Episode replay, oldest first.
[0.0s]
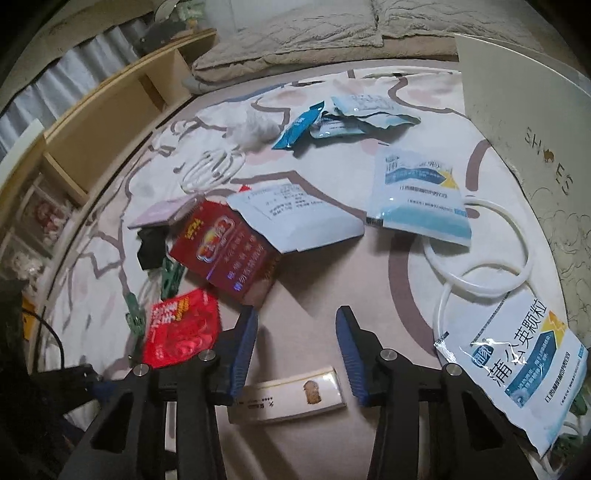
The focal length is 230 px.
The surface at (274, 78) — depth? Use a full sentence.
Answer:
The surface at (274, 78) is at a depth of 0.551 meters.
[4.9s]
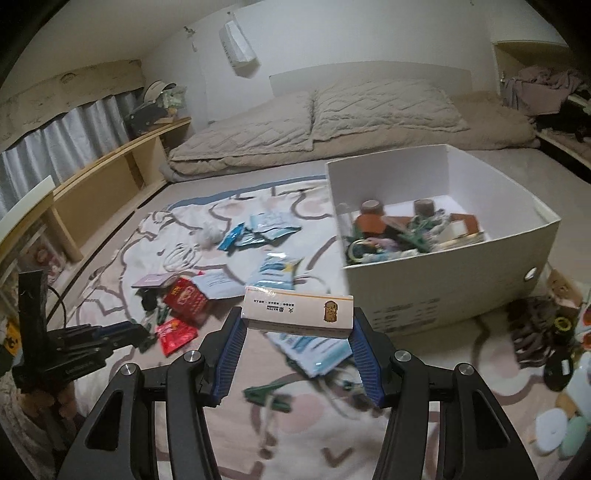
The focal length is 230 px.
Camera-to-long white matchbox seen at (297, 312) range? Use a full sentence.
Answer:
Measured from the camera, the long white matchbox seen at (297, 312) is 0.106 meters away.
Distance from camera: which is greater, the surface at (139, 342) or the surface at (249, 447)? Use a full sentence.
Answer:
Of the surface at (139, 342) and the surface at (249, 447), the camera is farther from the surface at (139, 342).
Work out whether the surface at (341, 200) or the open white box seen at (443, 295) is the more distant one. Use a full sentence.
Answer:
In terms of distance to the camera, between the surface at (341, 200) and the open white box seen at (443, 295) the larger belongs to the surface at (341, 200).
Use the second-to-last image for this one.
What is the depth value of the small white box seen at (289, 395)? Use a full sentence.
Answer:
The small white box seen at (289, 395) sits 0.095 meters from the camera.
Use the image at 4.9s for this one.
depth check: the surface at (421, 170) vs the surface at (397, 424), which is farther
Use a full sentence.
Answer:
When the surface at (421, 170) and the surface at (397, 424) are compared by camera distance, the farther is the surface at (421, 170).
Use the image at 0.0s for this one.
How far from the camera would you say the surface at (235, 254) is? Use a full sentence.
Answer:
Looking through the camera, the surface at (235, 254) is about 0.138 meters away.
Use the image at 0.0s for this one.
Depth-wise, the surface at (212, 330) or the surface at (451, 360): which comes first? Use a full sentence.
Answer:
Weighing the surface at (212, 330) against the surface at (451, 360) for camera distance, the nearer is the surface at (451, 360).
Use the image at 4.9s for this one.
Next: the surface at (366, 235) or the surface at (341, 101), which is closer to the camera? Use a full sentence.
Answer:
Of the two, the surface at (366, 235) and the surface at (341, 101), the one nearest the camera is the surface at (366, 235).
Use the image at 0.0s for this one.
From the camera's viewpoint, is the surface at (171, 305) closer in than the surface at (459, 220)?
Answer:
no
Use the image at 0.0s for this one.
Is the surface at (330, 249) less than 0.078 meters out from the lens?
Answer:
no
